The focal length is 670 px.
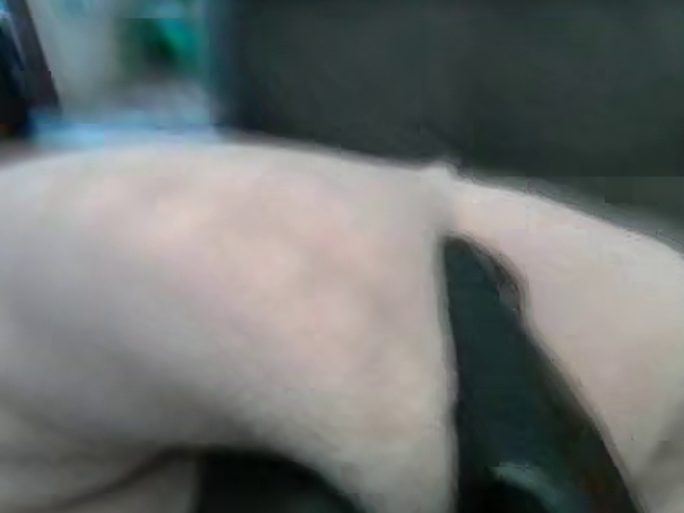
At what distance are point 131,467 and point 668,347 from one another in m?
0.066

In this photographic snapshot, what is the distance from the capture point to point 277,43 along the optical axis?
786mm

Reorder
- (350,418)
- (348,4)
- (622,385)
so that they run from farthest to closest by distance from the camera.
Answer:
(348,4) > (622,385) > (350,418)

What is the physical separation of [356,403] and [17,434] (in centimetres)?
3.7

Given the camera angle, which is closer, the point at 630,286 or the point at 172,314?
the point at 172,314

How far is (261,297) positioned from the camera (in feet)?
0.179

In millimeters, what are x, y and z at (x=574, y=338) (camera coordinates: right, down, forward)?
(28, 10, 80)

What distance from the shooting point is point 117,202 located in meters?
0.061

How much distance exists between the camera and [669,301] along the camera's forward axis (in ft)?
0.290

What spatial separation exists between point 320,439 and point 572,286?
0.048m

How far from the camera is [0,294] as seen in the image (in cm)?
6.3

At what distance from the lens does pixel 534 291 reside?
8.5cm

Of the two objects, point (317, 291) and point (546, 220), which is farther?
point (546, 220)

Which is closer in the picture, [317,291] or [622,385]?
[317,291]

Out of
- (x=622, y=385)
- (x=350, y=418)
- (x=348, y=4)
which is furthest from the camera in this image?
(x=348, y=4)

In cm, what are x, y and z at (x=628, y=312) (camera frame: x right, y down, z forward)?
(3.6, 0.7, 8.5)

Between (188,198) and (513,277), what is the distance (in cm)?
4.2

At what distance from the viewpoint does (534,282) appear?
86mm

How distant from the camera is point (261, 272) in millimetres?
56

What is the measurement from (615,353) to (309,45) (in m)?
0.743

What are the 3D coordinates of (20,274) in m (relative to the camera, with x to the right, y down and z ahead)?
(-0.031, 0.002, 0.062)

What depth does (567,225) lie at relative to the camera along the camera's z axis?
0.097 metres
